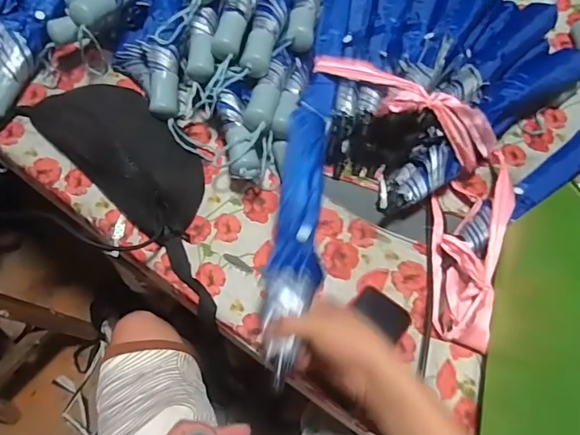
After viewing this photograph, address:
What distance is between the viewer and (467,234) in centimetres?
63.4

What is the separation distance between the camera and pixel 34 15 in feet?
2.136

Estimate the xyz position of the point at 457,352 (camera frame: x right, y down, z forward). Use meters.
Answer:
(0.206, 0.168, 0.594)

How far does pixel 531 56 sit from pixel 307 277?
1.644 ft

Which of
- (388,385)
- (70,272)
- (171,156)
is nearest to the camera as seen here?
(388,385)

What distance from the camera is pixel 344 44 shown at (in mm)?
668

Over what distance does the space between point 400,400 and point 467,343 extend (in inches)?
8.05

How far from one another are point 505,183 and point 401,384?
0.355 m

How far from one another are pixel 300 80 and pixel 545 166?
0.367m

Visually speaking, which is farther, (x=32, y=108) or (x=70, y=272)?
(x=70, y=272)

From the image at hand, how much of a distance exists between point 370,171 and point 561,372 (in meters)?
0.329

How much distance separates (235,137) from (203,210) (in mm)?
107

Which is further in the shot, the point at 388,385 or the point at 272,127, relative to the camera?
the point at 272,127

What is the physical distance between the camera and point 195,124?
675 mm

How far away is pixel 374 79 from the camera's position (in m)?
0.604

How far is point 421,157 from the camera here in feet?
2.080

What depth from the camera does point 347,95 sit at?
627 mm

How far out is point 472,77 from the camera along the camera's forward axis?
62.0cm

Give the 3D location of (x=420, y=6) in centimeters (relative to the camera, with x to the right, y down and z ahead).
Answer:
(18.2, -29.7, 67.1)

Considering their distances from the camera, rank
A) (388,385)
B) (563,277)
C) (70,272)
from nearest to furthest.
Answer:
(388,385) → (563,277) → (70,272)

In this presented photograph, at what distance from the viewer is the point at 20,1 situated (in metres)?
0.673

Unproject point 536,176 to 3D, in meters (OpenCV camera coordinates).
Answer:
(0.338, -0.056, 0.671)
